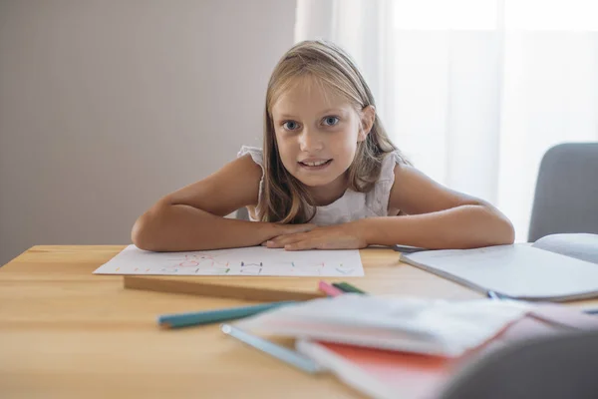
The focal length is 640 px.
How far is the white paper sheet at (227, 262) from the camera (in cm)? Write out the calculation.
Opposite edges: (110, 259), (361, 262)
Physical size across the view: about 34.5 cm
Size in pixels = sqrt((361 - 110)^2 + (262 - 259)^2) = 251 px
Depth = focal length * physical size / size in pixels = 640 * 34.5 / 251 = 88.0 cm
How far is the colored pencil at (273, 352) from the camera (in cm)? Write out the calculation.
Opposite edges: (222, 325), (323, 371)
Physical size across the view: about 8.4 cm
Size in pixels = sqrt((323 - 222)^2 + (371 - 325)^2) = 111 px
Depth = focal length * physical size / size in pixels = 640 * 8.4 / 111 = 48.4 cm
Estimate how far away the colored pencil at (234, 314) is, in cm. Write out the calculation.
Opposite edges: (157, 318), (293, 303)
Physical size across the view: about 12.3 cm
Size in pixels = sqrt((293 - 157)^2 + (318 - 303)^2) = 137 px
Depth = focal length * physical size / size in pixels = 640 * 12.3 / 137 = 57.5 cm
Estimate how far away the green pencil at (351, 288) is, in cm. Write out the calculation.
Opposite edges: (331, 284), (366, 293)
Physical size across the view: about 3.6 cm
Size in pixels = sqrt((366 - 331)^2 + (293 - 284)^2) = 36 px
Depth = focal length * physical size / size in pixels = 640 * 3.6 / 36 = 64.0 cm
